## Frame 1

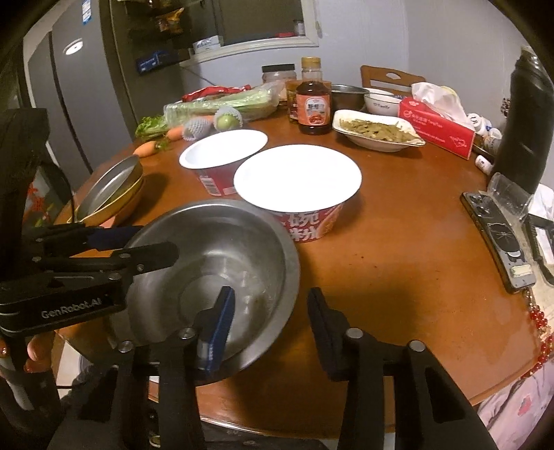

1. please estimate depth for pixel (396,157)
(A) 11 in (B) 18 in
(A) 11 in
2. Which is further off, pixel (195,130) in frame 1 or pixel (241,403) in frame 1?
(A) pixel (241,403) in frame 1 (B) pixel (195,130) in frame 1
(B) pixel (195,130) in frame 1
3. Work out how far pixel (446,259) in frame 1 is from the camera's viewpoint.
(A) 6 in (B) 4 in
(A) 6 in
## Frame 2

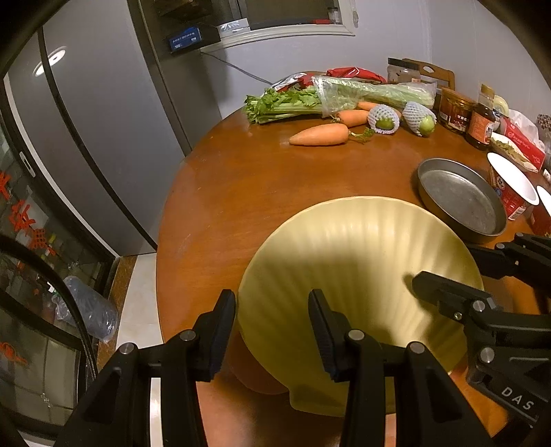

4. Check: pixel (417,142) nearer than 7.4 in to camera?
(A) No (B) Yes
(A) No
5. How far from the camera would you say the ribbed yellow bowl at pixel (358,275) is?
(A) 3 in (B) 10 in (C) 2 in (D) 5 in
(D) 5 in
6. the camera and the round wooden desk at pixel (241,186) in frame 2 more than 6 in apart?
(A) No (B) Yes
(B) Yes
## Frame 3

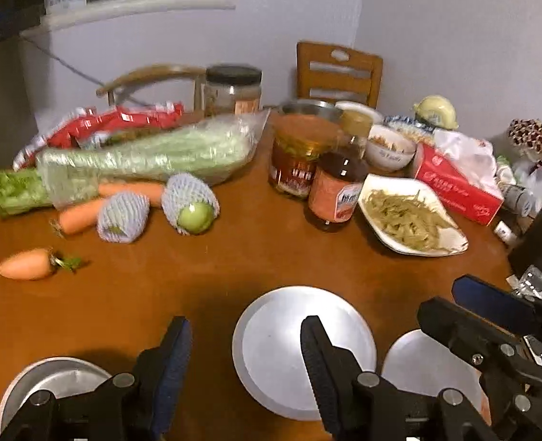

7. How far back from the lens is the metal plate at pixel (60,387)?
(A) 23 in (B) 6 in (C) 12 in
(B) 6 in
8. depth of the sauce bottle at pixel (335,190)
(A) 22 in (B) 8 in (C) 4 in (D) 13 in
(D) 13 in
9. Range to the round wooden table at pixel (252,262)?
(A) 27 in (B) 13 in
(B) 13 in
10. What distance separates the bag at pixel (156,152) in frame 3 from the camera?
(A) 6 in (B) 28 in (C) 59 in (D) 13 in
(D) 13 in
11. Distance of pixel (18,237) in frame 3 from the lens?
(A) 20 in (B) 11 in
(B) 11 in
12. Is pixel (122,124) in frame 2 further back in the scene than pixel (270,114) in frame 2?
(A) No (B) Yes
(B) Yes
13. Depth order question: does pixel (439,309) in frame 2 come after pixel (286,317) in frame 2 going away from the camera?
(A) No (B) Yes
(A) No
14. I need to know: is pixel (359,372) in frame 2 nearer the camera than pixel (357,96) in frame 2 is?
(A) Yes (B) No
(A) Yes
